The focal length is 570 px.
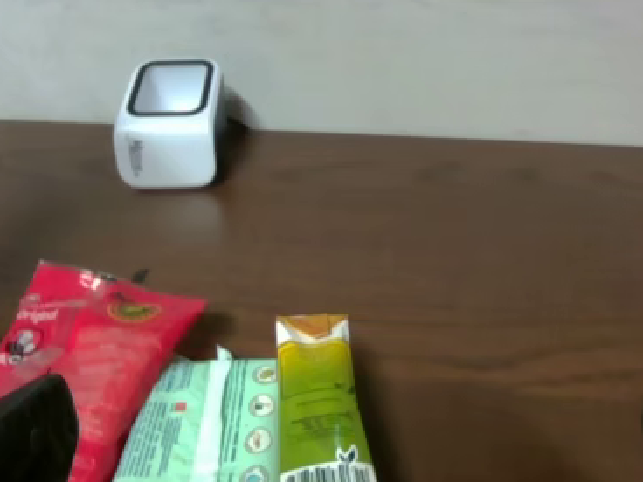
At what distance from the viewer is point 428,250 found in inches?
16.87

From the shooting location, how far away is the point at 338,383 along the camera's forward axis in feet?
0.80

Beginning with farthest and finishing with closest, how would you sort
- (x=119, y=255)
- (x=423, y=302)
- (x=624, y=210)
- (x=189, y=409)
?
(x=624, y=210), (x=119, y=255), (x=423, y=302), (x=189, y=409)

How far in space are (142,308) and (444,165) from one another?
0.34 metres

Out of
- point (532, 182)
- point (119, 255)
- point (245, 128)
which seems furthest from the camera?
point (245, 128)

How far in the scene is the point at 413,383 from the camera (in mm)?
320

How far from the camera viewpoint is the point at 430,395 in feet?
1.02

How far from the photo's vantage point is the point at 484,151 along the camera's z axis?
574 millimetres

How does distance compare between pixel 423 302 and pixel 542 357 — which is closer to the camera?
pixel 542 357

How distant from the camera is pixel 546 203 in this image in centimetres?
48.1

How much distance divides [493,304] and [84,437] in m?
0.25

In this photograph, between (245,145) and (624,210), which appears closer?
(624,210)

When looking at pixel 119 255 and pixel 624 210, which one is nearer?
pixel 119 255

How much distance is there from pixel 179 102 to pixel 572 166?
1.247 feet

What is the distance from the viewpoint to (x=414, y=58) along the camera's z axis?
56.4 centimetres

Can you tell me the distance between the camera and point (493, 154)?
565mm

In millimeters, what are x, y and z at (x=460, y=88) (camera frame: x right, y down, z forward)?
(144, -158, 572)

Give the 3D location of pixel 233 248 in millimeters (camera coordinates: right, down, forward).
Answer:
(-66, 6, 438)

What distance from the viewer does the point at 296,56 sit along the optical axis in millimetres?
584

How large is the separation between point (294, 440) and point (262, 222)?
0.871ft

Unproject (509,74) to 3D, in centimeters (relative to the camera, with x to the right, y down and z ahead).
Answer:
(19.0, -16.9, 55.6)

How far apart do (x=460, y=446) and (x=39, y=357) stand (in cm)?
21.9

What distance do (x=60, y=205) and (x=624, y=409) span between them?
458 mm
